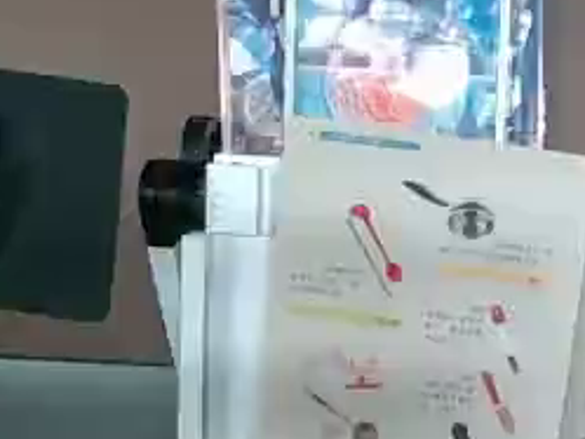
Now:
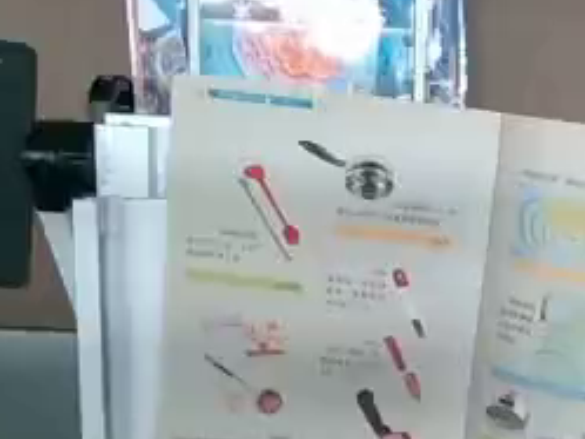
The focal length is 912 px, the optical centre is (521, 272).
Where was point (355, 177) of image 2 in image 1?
[458, 216]
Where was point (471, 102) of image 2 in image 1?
[552, 146]
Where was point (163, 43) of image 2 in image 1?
[252, 86]
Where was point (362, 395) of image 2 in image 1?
[457, 428]
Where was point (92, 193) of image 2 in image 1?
[201, 229]
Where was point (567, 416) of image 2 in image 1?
out of view
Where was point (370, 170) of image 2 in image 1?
[471, 210]
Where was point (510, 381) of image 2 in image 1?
out of view
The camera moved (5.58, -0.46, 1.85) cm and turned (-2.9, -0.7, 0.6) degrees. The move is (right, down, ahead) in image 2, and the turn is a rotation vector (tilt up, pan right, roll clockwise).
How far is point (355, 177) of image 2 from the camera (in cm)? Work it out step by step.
Match in image 1: (458, 216)
Lens distortion: small
Without the rotation = (458, 216) rotated by (2.9, 0.7, -0.6) degrees = (468, 170)
Parallax in x = 468 − 355 = 113 px
Pixels from centre = 468 − 521 = -53 px
Depth = (focal length × move right − pixels from centre × move ahead) ÷ parallax = (912 × 5.58 − (-53) × 1.85) ÷ 113 = (5088.96 − (-98.05)) ÷ 113 = 5187.01 ÷ 113 = 45.9 cm
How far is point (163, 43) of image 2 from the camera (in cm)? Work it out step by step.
Match in image 1: (252, 86)
Lens distortion: small
Without the rotation = (252, 86) rotated by (2.9, 0.7, -0.6) degrees = (259, 41)
Parallax in x = 259 − 163 = 96 px
Pixels from centre = 259 − 521 = -262 px
Depth = (focal length × move right − pixels from centre × move ahead) ÷ parallax = (912 × 5.58 − (-262) × 1.85) ÷ 96 = (5088.96 − (-484.7)) ÷ 96 = 5573.66 ÷ 96 = 58.1 cm
